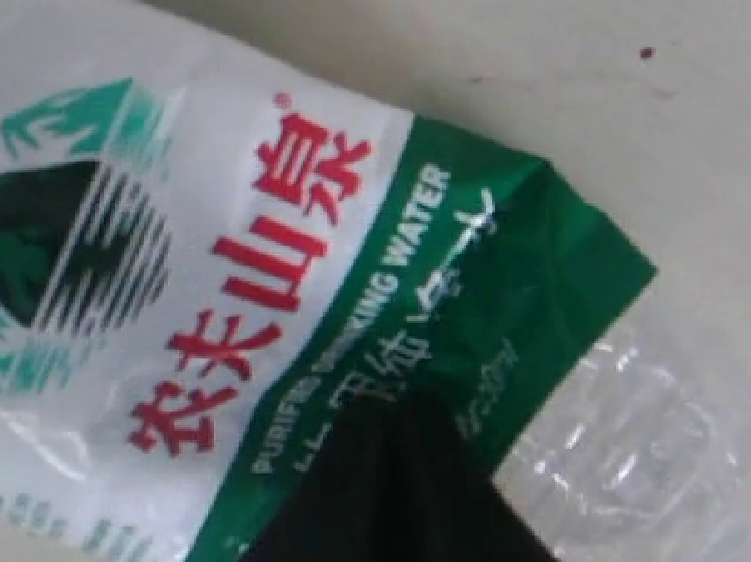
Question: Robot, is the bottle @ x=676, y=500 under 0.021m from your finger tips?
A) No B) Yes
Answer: A

